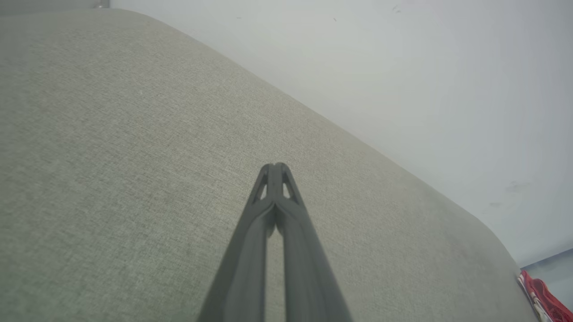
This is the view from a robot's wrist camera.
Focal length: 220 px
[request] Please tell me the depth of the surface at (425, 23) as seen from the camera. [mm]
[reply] Roughly 506 mm from the viewpoint.
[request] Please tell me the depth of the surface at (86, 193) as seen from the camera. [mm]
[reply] Roughly 152 mm from the viewpoint.
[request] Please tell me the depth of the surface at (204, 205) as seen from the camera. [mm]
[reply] Roughly 190 mm from the viewpoint.
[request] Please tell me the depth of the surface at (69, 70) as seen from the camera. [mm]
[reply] Roughly 214 mm from the viewpoint.
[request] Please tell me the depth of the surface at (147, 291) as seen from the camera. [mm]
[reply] Roughly 138 mm from the viewpoint.
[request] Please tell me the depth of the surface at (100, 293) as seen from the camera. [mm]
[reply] Roughly 126 mm from the viewpoint.
